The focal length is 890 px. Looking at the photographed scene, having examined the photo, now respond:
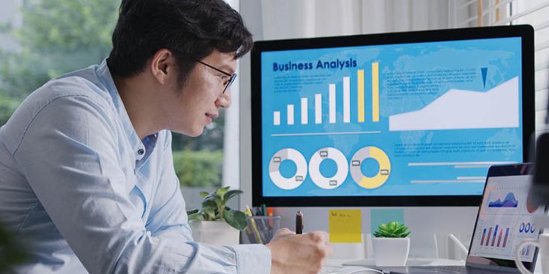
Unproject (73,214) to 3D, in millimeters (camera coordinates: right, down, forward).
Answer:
(-315, 121, 1400)

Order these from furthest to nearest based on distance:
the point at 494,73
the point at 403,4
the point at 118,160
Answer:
1. the point at 403,4
2. the point at 494,73
3. the point at 118,160

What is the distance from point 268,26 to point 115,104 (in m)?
1.14

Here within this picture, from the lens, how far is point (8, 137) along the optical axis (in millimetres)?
1566

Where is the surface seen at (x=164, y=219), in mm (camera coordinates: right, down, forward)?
(-237, 177, 1927)

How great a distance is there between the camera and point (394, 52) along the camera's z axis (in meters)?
2.07

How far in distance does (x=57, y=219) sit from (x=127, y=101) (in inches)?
16.8

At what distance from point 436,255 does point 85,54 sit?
1.57 meters

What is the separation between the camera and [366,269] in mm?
1792

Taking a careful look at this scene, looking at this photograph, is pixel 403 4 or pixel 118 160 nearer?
pixel 118 160

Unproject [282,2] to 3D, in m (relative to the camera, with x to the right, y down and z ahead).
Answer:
(0.03, -0.42, 2.77)

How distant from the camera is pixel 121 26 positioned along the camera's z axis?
1798 mm

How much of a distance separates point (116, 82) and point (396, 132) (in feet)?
2.17

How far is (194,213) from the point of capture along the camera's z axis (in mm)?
2108

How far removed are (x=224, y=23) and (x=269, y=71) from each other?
15.5 inches

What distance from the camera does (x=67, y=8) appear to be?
10.3 feet

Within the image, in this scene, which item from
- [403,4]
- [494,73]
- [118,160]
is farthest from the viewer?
[403,4]

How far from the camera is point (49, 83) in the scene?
1589 millimetres

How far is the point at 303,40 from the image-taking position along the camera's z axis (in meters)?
2.14

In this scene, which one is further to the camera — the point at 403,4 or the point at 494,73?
the point at 403,4

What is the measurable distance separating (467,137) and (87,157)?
3.04 feet

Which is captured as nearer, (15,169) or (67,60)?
(15,169)

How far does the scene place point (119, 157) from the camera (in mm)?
1607
